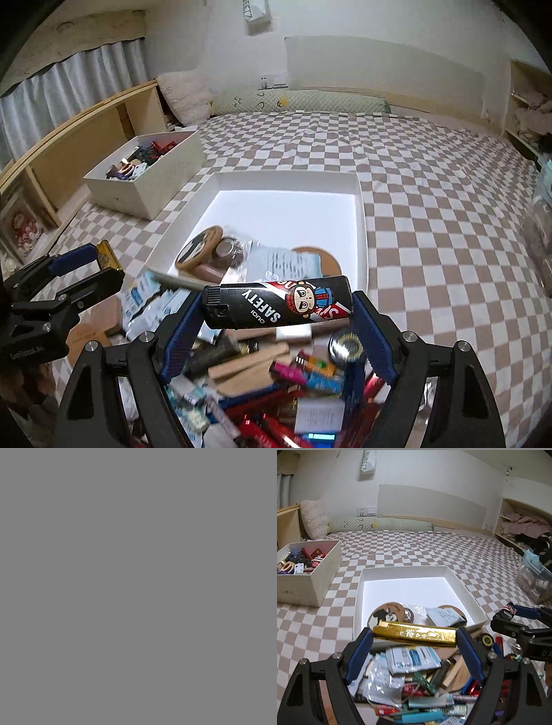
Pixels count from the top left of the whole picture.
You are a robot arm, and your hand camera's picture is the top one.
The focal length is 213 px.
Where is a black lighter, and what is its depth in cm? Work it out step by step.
Location: (278, 307)
Edge pixels: (275, 281), (279, 327)
Span in pixels = sqrt((279 - 275)**2 + (327 - 281)**2) = 46 px
Physical span ~ 2.4 cm
Distance from the camera = focal length * physical span / span in pixels = 213 * 2.4 / 46 = 11.1 cm
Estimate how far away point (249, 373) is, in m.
0.20
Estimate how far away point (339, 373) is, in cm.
18.8
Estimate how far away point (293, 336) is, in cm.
21.3
